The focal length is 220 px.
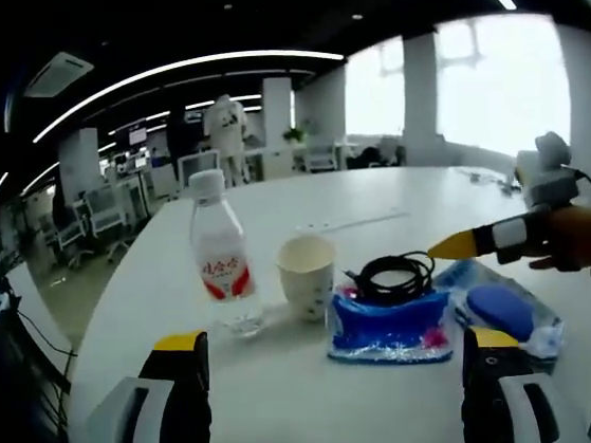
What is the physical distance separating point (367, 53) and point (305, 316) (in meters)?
4.364

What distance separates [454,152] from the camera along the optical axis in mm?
2093

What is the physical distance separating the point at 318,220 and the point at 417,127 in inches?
113.65

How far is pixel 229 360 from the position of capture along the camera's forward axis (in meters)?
0.199

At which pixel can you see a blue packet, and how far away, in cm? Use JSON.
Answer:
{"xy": [388, 328], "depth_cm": 20.1}

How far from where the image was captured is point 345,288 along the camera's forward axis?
27.0cm

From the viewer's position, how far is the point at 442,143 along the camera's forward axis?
55.22 inches

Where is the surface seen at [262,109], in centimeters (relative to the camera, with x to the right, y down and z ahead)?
(-88.2, -274.5, 501.5)

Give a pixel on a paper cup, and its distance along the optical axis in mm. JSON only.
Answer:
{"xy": [307, 277], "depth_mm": 206}

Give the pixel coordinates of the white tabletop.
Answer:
[285,432]

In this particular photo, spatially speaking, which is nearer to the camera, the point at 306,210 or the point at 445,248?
the point at 445,248

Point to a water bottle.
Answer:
[220, 255]

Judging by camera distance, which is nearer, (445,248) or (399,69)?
(445,248)

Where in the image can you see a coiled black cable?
(395, 279)

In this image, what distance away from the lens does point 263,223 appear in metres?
0.540

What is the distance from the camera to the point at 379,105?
317.1 cm

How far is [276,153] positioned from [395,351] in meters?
3.071

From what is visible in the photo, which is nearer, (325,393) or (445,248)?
(325,393)

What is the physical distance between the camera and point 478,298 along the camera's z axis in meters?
0.204

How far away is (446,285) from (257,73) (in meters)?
5.550

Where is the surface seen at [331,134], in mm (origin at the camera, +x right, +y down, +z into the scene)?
(740, -1920, 4658)

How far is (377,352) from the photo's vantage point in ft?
0.600
